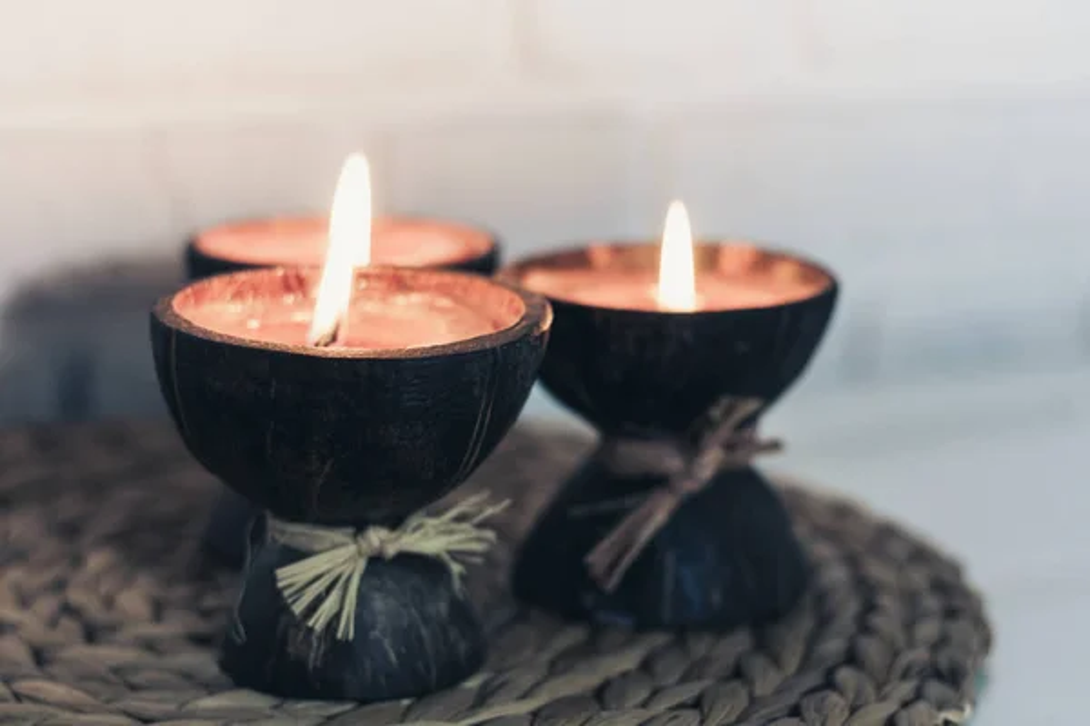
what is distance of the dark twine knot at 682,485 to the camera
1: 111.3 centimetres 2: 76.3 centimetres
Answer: 2: 76.3 centimetres
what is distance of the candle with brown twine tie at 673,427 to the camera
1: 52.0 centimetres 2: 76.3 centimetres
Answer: 2: 76.3 centimetres
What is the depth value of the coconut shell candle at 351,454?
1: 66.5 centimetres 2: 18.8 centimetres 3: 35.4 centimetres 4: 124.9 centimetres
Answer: 1: 66.5 centimetres
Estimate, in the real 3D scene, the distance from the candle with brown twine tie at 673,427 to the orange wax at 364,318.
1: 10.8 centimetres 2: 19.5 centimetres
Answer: 1: 10.8 centimetres
